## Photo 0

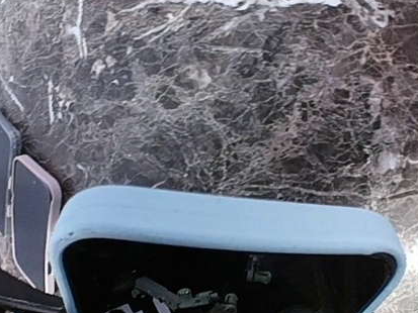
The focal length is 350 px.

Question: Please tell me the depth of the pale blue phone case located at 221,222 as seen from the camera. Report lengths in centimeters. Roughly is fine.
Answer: 6 cm

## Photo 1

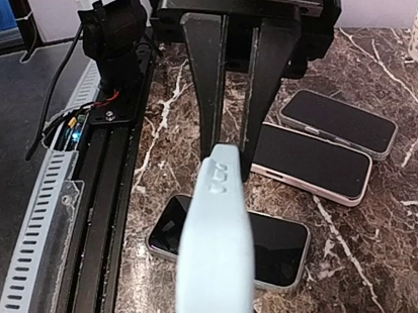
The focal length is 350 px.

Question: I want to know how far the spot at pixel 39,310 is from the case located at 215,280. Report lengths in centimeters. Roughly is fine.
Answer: 32 cm

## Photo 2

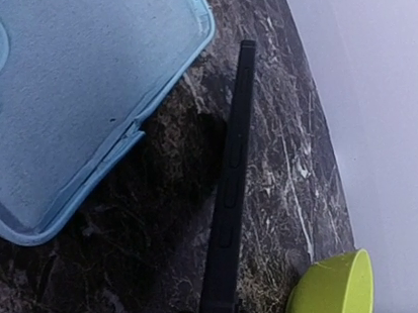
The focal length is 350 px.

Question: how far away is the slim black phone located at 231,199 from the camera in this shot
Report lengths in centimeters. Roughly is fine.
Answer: 10 cm

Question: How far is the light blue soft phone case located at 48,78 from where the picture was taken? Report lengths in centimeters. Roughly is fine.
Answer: 11 cm

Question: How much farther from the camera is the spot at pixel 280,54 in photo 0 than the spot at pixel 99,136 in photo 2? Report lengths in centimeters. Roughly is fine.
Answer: 5 cm

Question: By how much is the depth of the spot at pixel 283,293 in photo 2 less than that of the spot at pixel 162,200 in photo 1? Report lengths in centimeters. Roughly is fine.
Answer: 13 cm

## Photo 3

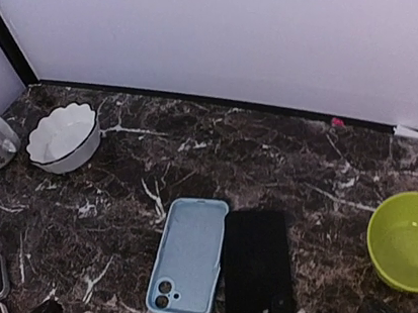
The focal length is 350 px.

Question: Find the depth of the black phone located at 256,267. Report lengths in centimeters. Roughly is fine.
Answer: 36 cm

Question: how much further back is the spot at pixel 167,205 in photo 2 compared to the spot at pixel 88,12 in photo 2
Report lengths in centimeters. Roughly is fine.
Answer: 3 cm

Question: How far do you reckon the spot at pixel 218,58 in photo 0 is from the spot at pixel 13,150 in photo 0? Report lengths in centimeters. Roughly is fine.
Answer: 24 cm

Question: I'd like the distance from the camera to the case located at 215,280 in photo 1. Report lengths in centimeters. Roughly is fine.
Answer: 5 cm

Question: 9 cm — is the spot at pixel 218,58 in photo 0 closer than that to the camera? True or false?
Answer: false

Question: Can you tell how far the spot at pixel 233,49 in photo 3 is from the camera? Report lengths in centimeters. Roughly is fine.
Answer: 51 cm

